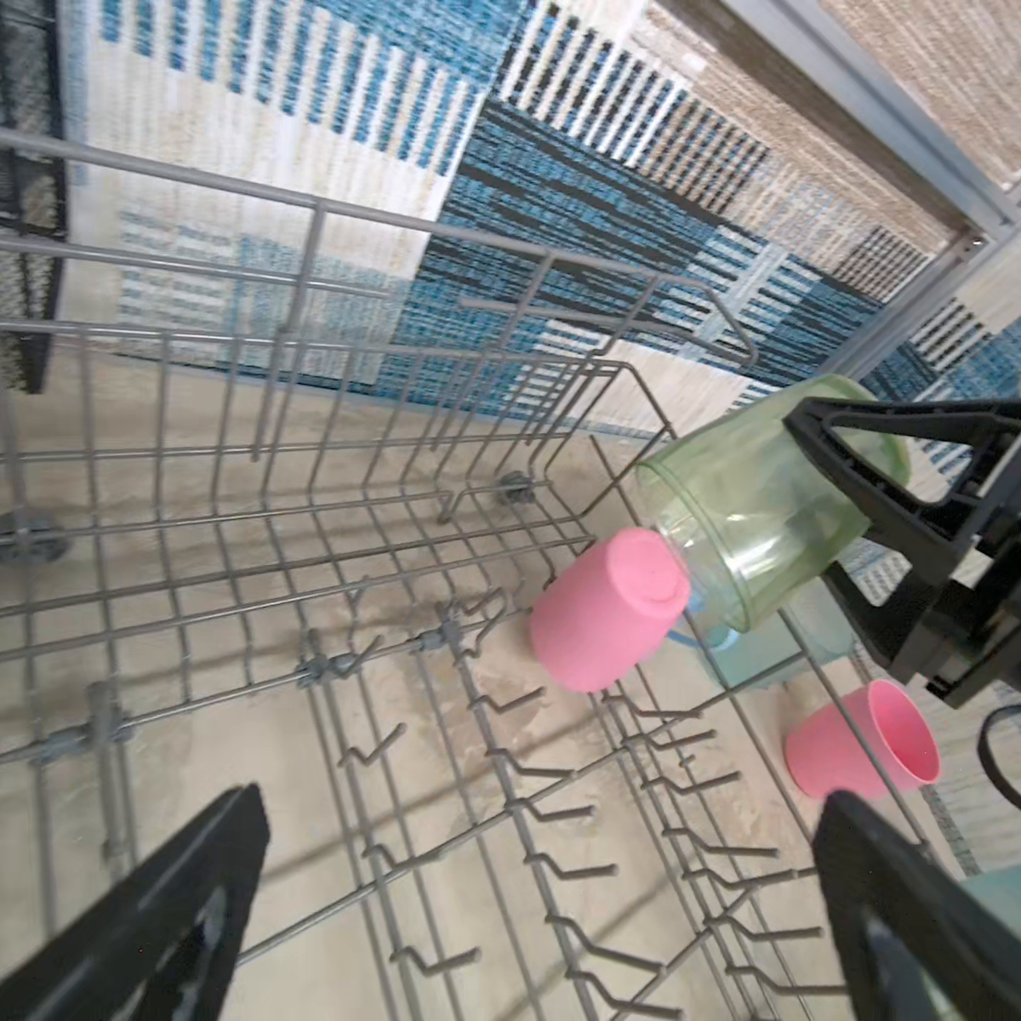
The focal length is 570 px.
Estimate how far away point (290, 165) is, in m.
0.382
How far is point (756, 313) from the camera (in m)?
0.641
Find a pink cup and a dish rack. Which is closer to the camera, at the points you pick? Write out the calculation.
Pink cup: at (608, 611), depth ≈ 33.7 cm
Dish rack: at (257, 533), depth ≈ 39.4 cm
Compare the depths: 33.7 < 39.4
Closer: pink cup
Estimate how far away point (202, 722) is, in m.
0.315
